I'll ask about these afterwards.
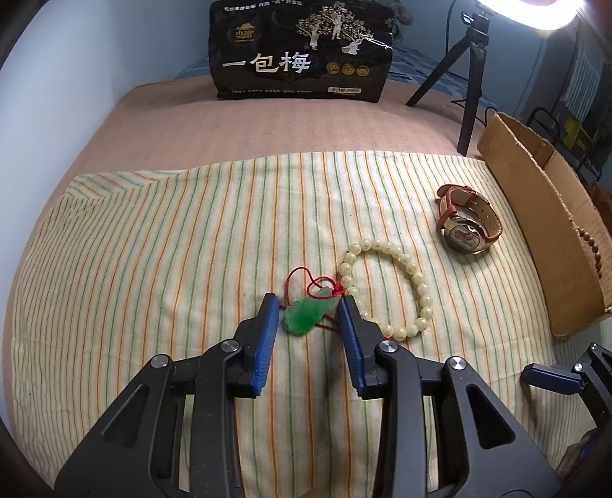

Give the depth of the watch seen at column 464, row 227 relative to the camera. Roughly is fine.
5 inches.
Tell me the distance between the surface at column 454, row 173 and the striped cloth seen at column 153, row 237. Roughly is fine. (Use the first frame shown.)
10 inches.
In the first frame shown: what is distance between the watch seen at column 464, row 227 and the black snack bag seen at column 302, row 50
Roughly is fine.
10 inches.
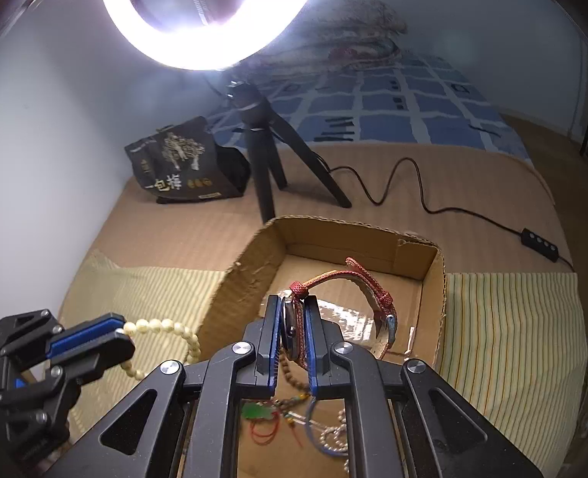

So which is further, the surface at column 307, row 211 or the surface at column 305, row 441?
The surface at column 307, row 211.
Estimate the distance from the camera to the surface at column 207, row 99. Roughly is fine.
31 inches.
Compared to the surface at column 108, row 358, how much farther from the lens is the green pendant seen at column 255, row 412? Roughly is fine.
4 inches.
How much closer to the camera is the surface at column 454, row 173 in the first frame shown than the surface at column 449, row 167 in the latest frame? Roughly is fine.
4 inches.
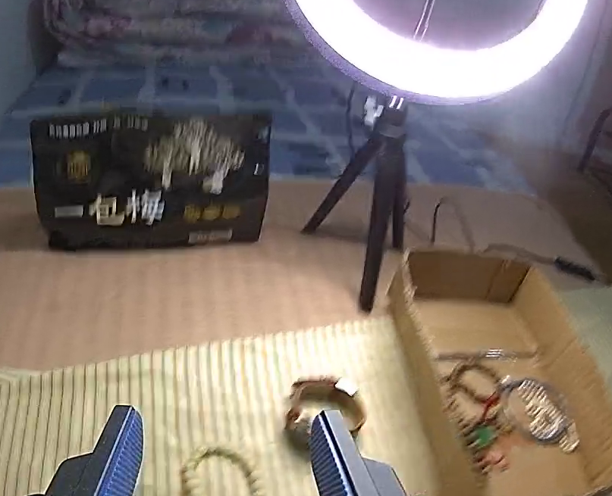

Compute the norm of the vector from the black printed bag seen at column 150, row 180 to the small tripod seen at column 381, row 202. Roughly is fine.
9 inches.
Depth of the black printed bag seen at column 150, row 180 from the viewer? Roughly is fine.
17 inches.
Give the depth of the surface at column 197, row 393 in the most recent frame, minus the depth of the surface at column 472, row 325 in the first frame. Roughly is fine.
9 inches.
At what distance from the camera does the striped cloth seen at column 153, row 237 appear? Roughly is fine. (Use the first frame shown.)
5 inches.
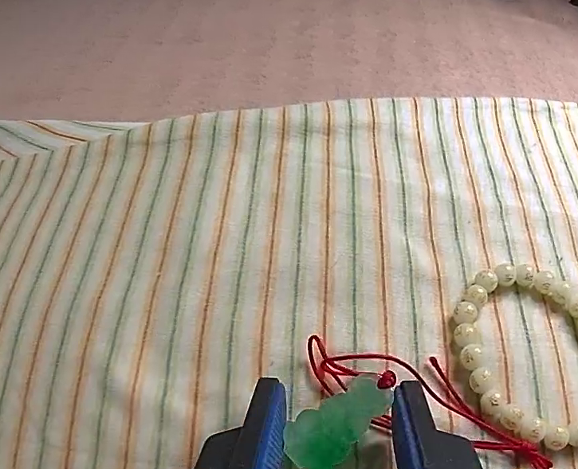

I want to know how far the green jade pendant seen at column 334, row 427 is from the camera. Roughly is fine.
4 inches.
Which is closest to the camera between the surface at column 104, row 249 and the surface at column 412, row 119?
The surface at column 104, row 249.
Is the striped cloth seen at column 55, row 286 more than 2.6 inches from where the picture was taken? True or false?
True.
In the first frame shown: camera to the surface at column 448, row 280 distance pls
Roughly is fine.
5 inches.
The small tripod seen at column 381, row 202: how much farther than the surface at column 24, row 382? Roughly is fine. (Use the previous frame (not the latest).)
5 inches.
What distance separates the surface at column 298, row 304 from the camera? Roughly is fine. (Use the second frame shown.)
4 inches.
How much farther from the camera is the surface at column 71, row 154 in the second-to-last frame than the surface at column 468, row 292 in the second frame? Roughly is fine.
8 inches.
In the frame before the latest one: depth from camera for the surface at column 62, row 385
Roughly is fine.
12 inches.
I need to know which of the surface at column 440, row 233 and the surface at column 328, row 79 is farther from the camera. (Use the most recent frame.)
The surface at column 328, row 79.
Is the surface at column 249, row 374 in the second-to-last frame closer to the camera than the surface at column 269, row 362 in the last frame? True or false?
False.
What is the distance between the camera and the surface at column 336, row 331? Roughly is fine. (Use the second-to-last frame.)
16 inches.
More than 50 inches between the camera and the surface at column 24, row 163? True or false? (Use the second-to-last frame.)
False.
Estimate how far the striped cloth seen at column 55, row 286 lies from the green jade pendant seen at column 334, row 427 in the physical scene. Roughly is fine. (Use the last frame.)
4 inches.
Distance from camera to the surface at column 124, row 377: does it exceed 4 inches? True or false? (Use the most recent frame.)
True.
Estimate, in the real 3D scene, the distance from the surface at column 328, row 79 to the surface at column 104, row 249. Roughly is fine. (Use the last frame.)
5 inches.
